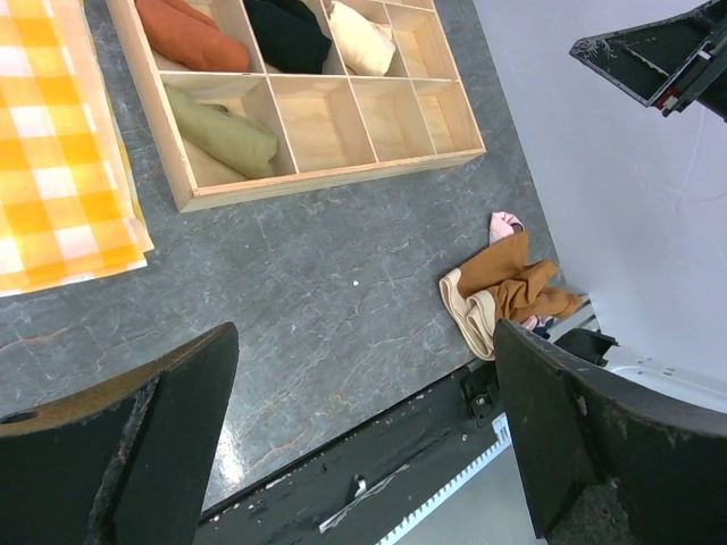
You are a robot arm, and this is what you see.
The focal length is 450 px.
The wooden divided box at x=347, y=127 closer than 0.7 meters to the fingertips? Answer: Yes
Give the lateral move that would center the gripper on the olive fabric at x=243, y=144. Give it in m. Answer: Approximately 0.119 meters to the left.
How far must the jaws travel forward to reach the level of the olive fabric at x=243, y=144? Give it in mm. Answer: The olive fabric at x=243, y=144: 288 millimeters.
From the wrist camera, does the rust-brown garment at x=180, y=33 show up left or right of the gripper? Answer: Pretty sure it's left.
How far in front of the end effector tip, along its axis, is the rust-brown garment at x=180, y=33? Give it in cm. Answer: Around 35.5 centimeters forward.
